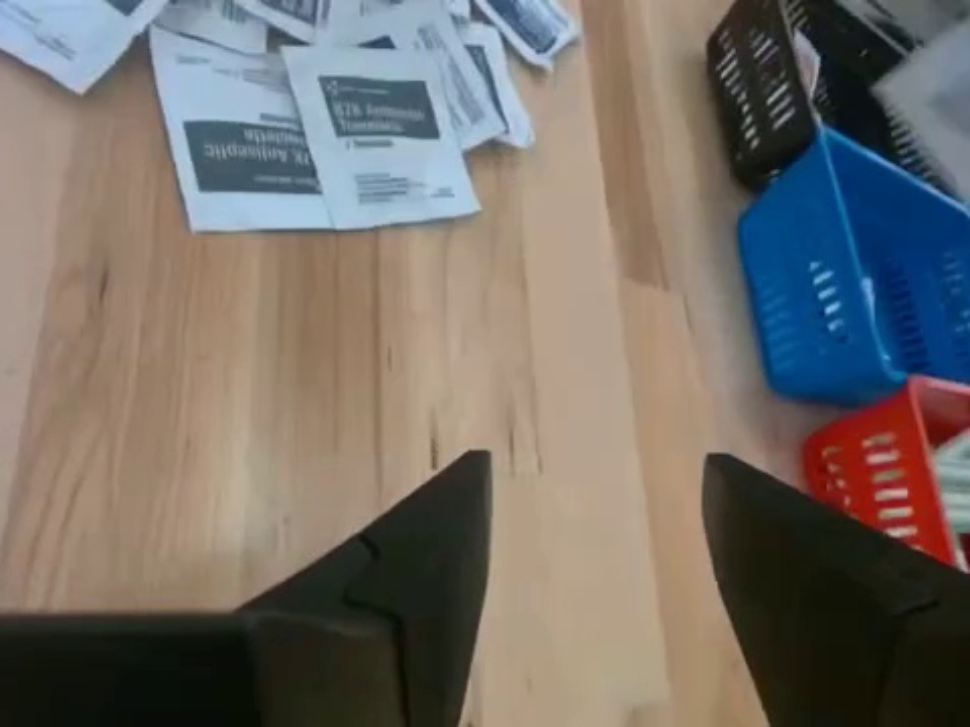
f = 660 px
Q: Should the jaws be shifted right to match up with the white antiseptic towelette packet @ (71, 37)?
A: Nope
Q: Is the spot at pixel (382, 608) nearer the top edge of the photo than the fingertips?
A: Nope
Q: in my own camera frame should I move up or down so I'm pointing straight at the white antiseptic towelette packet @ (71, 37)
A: Up
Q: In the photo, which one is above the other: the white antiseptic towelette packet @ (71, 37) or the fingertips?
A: The white antiseptic towelette packet @ (71, 37)
